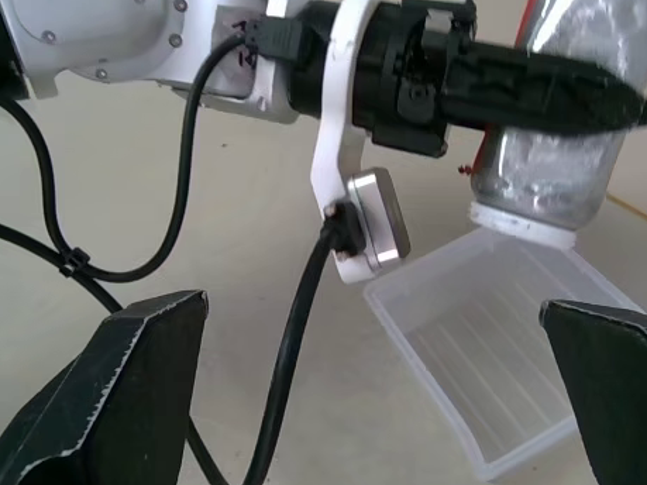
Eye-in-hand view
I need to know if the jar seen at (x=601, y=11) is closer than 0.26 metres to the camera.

Yes.

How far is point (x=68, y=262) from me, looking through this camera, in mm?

Close to 271 millimetres.

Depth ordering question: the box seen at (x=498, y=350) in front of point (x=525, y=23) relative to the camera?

No.

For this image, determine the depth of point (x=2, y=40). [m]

Estimated at 0.209 metres.

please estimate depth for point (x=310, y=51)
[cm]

Around 22.1 centimetres.

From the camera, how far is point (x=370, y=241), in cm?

Roughly 20.9 centimetres from the viewpoint.

